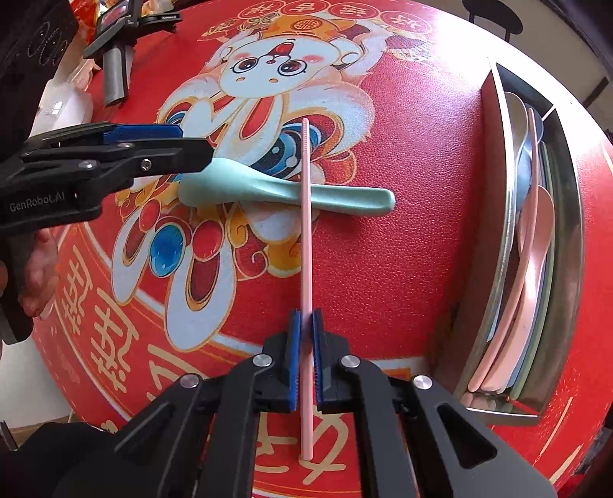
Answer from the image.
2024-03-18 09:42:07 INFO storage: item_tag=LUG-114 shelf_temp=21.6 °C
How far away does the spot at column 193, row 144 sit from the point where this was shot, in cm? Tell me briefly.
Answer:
Somewhere near 10.0 centimeters.
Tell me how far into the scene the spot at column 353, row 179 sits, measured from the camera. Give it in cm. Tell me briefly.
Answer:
Somewhere near 14.3 centimeters.
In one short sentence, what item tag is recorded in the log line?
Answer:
The recorded item tag is LUG-114.
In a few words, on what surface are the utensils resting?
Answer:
A red, festively decorated tabletop
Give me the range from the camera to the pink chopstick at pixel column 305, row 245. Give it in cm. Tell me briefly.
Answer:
Roughly 12.6 centimeters from the viewpoint.
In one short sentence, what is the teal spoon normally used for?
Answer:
It is normally used for scooping and eating food.
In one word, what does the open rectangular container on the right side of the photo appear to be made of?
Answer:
Metal
